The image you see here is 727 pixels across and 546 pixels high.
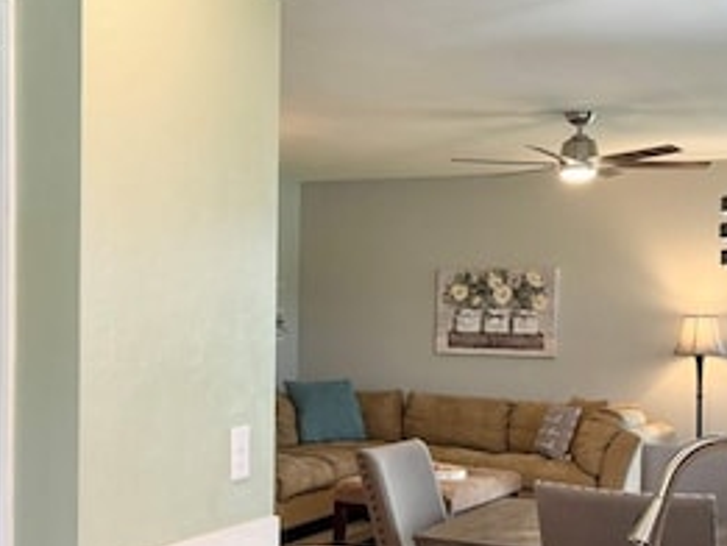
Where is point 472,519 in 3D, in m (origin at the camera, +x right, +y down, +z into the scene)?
(0.39, 0.91, 4.51)

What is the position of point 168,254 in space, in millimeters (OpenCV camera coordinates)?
(-404, -38, 2478)

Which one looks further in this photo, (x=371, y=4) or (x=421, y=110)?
(x=421, y=110)

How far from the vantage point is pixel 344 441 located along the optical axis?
8470 mm

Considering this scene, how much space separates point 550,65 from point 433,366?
13.5ft

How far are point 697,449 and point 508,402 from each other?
20.9 feet

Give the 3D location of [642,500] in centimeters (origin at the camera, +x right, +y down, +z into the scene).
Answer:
(76, 63, 342)

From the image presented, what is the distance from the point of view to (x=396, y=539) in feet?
14.2

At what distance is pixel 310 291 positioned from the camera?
9.45 metres

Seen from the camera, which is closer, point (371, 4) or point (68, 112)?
point (68, 112)

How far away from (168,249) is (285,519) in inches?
192

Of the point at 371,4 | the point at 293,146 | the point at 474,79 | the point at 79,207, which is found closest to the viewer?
the point at 79,207

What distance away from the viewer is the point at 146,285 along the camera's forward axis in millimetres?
2399

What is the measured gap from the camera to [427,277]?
9.08 meters

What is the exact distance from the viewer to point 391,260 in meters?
9.18

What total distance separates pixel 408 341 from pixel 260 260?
6.36 metres

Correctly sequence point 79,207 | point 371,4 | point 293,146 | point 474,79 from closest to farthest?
point 79,207 < point 371,4 < point 474,79 < point 293,146

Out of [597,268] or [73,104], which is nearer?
[73,104]

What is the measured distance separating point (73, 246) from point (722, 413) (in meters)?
6.81

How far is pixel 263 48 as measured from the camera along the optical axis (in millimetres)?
2853

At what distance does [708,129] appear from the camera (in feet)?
22.9

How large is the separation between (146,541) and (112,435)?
0.84 feet

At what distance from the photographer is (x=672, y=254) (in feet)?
27.5
